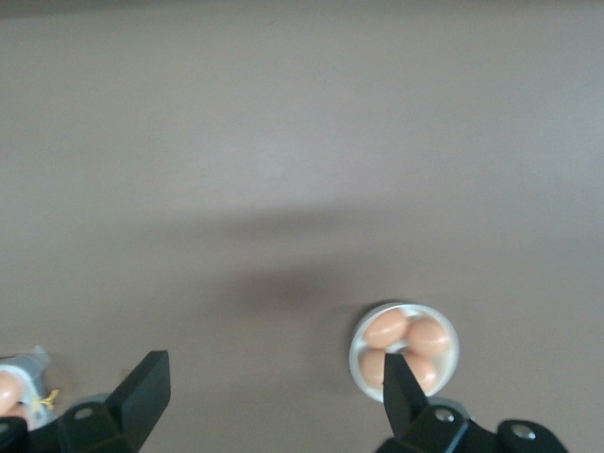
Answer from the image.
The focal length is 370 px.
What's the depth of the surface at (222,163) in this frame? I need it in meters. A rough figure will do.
0.42 m
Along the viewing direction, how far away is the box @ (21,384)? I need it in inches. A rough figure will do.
16 in
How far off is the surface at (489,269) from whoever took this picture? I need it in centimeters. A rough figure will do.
45 cm
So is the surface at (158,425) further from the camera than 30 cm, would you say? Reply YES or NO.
YES
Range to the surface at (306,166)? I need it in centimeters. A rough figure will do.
43 cm
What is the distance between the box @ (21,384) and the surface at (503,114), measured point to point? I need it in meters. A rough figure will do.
0.64 m
